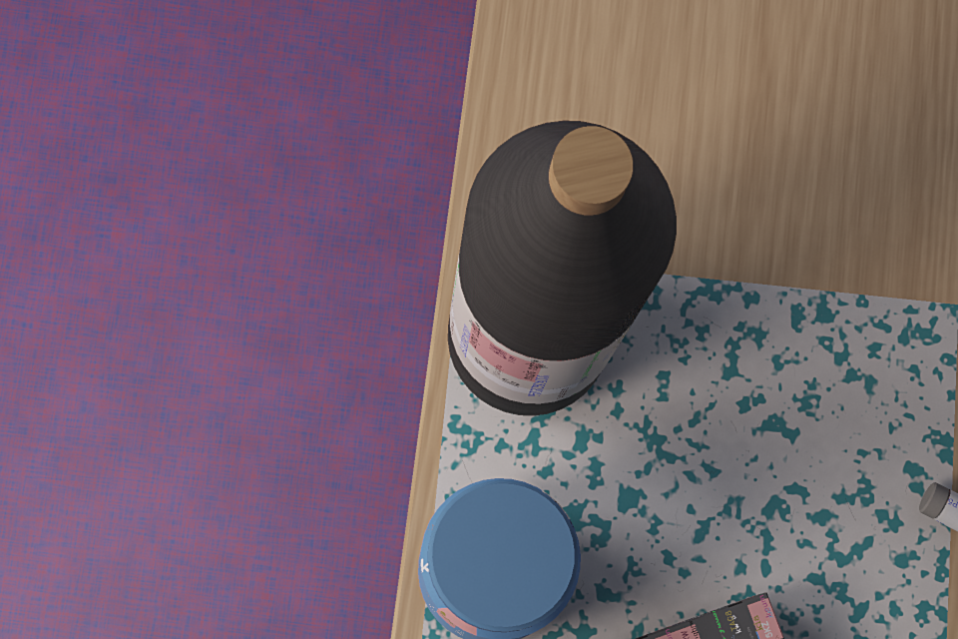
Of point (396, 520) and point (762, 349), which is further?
point (396, 520)

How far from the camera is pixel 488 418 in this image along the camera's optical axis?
94.5 centimetres

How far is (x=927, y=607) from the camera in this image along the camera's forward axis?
3.066ft

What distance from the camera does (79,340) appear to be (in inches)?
61.78

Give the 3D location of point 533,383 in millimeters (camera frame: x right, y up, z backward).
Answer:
(26, -31, -852)

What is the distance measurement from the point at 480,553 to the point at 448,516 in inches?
0.90

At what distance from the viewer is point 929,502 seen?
0.93 m

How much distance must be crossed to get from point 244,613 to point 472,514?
0.74 metres

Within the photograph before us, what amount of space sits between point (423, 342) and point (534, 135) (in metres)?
0.87

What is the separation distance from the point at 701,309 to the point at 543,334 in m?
0.24

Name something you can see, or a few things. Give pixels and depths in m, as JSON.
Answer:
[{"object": "bottle", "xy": [556, 263], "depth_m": 0.692}]

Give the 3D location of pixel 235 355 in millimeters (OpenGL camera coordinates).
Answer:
(-219, -33, -1573)

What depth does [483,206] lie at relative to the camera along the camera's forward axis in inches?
28.16

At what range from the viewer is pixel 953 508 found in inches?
36.55

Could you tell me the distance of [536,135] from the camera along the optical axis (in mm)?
719

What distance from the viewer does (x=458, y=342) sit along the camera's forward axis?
88.6 centimetres

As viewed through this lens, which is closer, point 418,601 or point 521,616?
point 521,616

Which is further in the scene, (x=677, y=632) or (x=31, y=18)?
(x=31, y=18)
